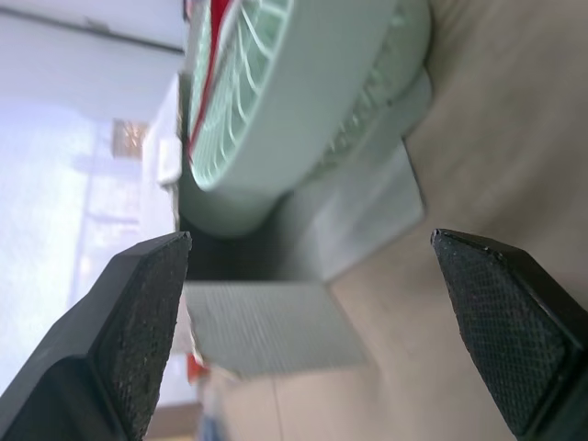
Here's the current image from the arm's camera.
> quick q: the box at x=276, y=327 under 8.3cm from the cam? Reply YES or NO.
NO
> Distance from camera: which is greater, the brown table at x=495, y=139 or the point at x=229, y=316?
the point at x=229, y=316
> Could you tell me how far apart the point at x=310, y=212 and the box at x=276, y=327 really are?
10cm
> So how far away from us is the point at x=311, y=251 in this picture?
24cm
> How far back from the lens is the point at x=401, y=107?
16cm
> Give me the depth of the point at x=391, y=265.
16cm
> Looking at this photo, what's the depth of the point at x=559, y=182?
10cm
